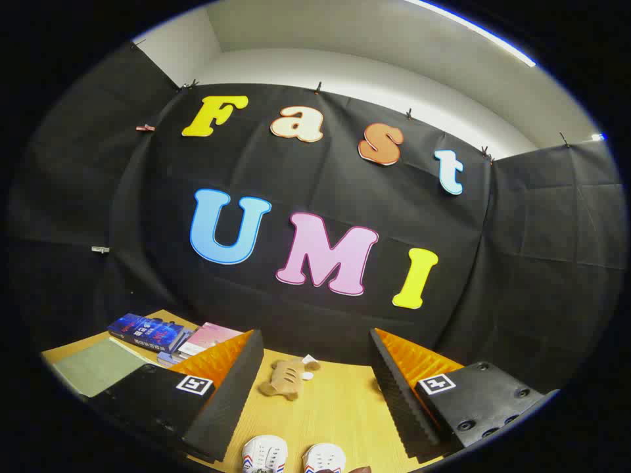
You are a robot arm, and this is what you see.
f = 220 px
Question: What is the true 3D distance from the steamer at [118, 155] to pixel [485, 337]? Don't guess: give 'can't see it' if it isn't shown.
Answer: can't see it

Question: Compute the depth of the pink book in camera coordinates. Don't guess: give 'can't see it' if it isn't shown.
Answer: About 57.5 centimetres

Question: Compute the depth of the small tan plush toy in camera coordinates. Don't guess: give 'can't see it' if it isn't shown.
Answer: About 48.9 centimetres

